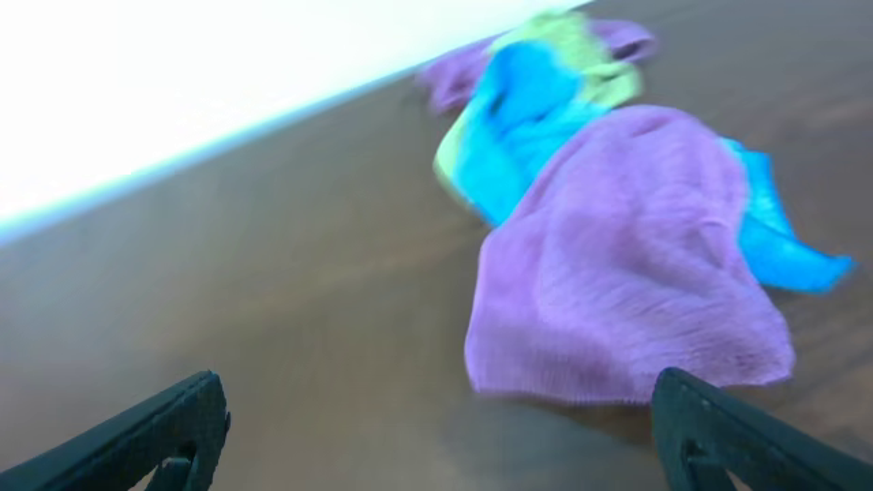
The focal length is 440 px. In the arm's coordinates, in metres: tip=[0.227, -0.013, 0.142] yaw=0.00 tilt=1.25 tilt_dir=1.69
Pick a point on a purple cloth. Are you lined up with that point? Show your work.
Purple cloth: at (619, 293)
Going straight down, the gripper lands: below the image
Error right in the image ≈ 0.059 m
Error up in the image ≈ 0.093 m
Image right, in the arm's axes = (cos(yaw), sin(yaw)) = (cos(0.00), sin(0.00)) = (1.000, 0.000)
Image up, in the arm's axes = (-sin(yaw), cos(yaw)) = (0.000, 1.000)
Move = error right · image right + error up · image up = 0.059 · (1.000, 0.000) + 0.093 · (0.000, 1.000) = (0.059, 0.093) m
New position = tip + move = (0.227, -0.013) + (0.059, 0.093) = (0.286, 0.080) m
Length of the move = √(0.059² + 0.093²) = 0.110 m
Lined up (within 0.02 m)? 0.110 ≥ 0.02, so no
